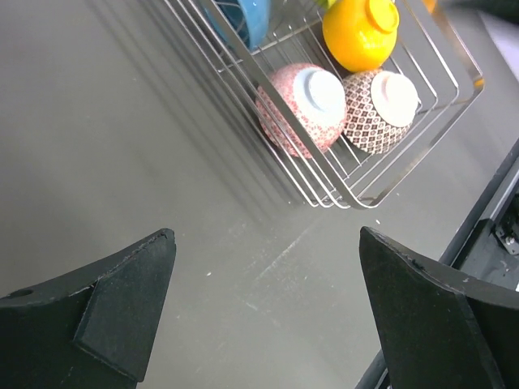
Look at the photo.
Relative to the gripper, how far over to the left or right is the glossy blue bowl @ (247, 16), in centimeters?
left by 2.0
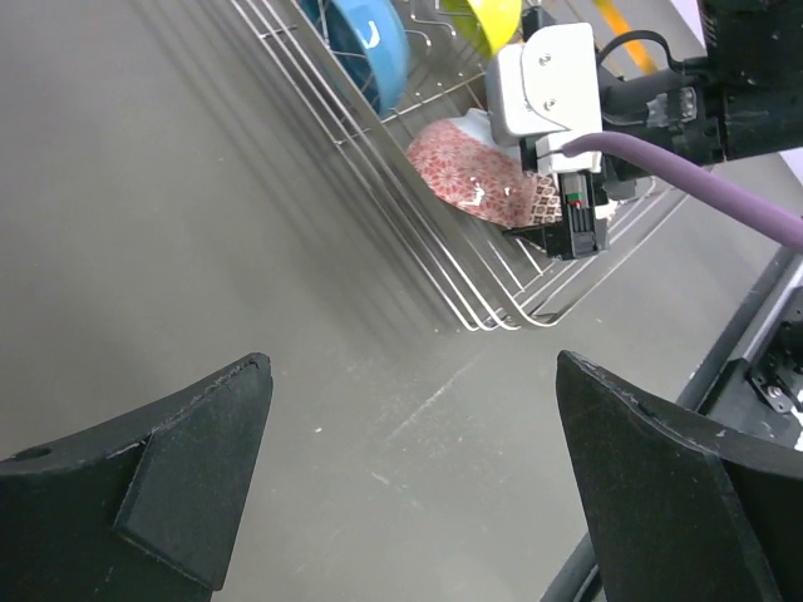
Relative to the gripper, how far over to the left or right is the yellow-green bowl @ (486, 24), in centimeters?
right by 6.3
